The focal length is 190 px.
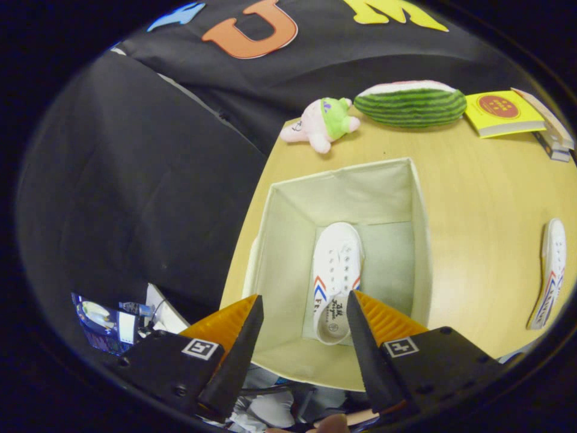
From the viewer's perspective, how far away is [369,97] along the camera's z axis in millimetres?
344

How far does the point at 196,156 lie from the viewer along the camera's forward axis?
2.442 ft

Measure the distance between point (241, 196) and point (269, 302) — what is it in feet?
2.594

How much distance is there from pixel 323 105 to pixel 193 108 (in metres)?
0.580

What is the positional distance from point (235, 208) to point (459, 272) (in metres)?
0.952

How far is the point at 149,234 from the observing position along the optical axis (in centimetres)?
71.9

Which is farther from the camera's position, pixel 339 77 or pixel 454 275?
pixel 339 77

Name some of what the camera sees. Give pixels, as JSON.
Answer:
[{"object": "desk", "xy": [488, 198]}, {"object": "storage box", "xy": [419, 240]}]

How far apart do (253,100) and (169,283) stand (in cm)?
109.2

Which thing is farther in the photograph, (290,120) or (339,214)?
(290,120)

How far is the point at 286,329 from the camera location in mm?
271

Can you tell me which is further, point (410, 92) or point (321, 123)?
point (321, 123)

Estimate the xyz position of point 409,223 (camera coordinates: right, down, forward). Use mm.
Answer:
(211, 13, 291)

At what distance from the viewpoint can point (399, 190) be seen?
0.226 meters

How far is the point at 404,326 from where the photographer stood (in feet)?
0.266

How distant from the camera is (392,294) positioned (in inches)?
9.95

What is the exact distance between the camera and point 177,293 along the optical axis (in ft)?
2.868

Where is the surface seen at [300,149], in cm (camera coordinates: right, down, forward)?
(3.4, -24.3, 57.8)
